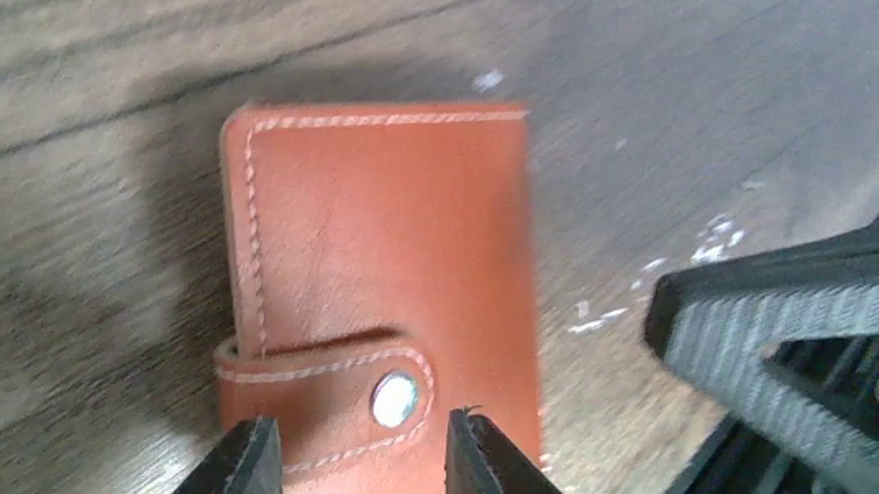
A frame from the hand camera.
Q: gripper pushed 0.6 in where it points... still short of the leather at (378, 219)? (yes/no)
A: yes
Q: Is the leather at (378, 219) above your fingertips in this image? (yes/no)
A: yes
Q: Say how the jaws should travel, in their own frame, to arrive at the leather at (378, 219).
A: right: 0.1 in; up: 0.9 in; forward: 1.3 in
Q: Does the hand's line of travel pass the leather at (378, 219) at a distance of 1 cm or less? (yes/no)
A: no
